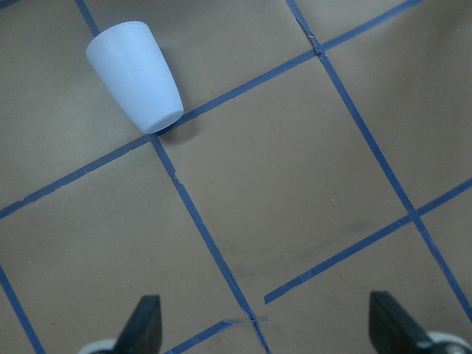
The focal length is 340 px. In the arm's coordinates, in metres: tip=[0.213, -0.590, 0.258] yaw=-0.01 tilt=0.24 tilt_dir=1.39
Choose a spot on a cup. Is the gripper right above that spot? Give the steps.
Cup: pixel (125, 55)
Going straight down, the gripper lands at: (239, 252)
Error right in the picture ≈ -0.119 m
Error up in the picture ≈ 0.212 m
Picture right, in the arm's axes = (cos(yaw), sin(yaw)) = (cos(-0.01), sin(-0.01)) = (1.000, -0.010)
Picture up, in the arm's axes = (-sin(yaw), cos(yaw)) = (0.010, 1.000)
Move = error right × picture right + error up × picture up = -0.119 × (1.000, -0.010) + 0.212 × (0.010, 1.000) = (-0.117, 0.213) m
Goal = tip + move = (0.213, -0.590) + (-0.117, 0.213) = (0.096, -0.377) m
Length of the move = √((-0.117)² + 0.213²) = 0.243 m
Lined up (within 0.02 m)? 0.243 ≥ 0.02, so no
